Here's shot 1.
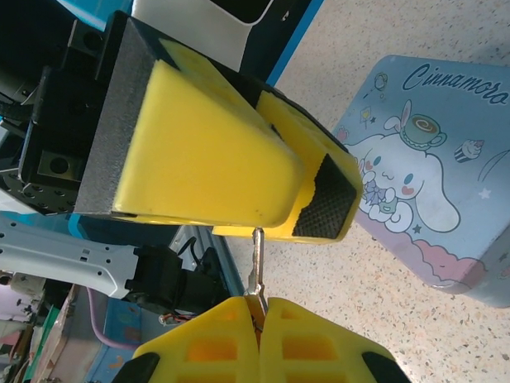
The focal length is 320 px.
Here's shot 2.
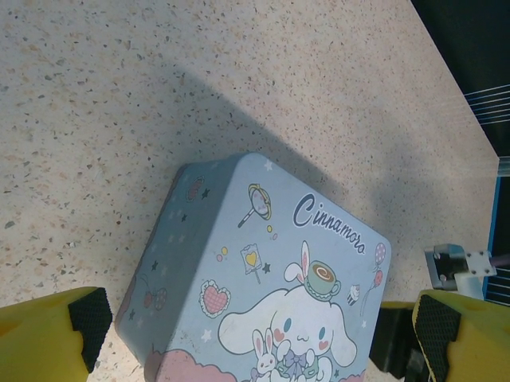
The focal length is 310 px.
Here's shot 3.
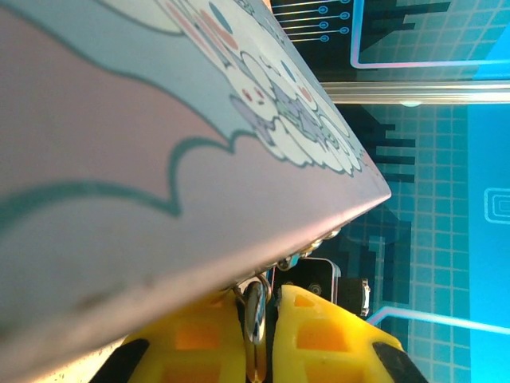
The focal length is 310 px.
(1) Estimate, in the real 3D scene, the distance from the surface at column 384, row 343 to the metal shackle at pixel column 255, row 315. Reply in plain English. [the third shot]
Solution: The distance from the surface at column 384, row 343 to the metal shackle at pixel column 255, row 315 is 2.7 cm.
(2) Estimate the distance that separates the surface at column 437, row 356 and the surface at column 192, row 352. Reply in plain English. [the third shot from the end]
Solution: Straight-line distance, the surface at column 437, row 356 to the surface at column 192, row 352: 23.4 cm.
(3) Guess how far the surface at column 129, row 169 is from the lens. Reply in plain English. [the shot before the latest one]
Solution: From the lens, the surface at column 129, row 169 is about 19.8 cm away.
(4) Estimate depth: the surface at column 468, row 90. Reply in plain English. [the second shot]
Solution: The scene depth at the surface at column 468, row 90 is 59.3 cm.
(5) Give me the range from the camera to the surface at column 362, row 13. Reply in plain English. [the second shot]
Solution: The distance from the camera to the surface at column 362, row 13 is 36.4 cm.
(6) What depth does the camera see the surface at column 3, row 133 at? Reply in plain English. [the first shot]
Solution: The picture puts the surface at column 3, row 133 at a depth of 23.5 cm.
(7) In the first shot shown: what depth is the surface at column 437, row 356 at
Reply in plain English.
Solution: The surface at column 437, row 356 sits 23.1 cm from the camera.
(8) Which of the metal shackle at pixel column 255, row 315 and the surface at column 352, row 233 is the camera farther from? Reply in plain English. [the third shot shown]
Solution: For the metal shackle at pixel column 255, row 315 versus the surface at column 352, row 233, the deeper object is the surface at column 352, row 233.
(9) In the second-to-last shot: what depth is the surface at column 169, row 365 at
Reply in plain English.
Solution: The picture puts the surface at column 169, row 365 at a depth of 13.6 cm.
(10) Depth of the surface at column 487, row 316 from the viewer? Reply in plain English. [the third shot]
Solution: The surface at column 487, row 316 has a depth from the camera of 60.0 cm.
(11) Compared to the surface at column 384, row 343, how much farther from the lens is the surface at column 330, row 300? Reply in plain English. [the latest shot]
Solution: From the viewpoint, the surface at column 330, row 300 is farther than the surface at column 384, row 343 by approximately 13.9 cm.
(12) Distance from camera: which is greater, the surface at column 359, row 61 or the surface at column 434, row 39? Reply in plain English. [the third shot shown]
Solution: Given the surface at column 359, row 61 and the surface at column 434, row 39, the farther one from the lens is the surface at column 359, row 61.
